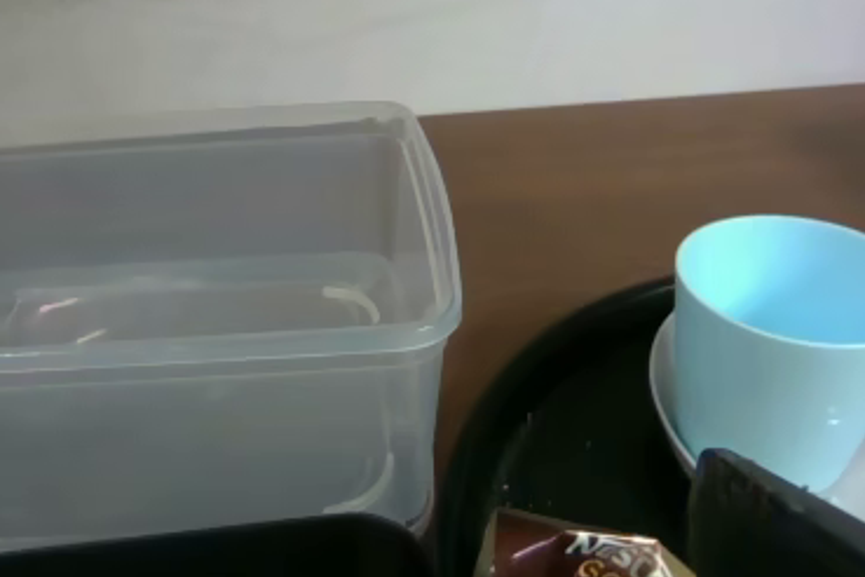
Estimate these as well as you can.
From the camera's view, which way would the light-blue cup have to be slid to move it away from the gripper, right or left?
Right.
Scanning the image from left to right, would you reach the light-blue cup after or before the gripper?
After.
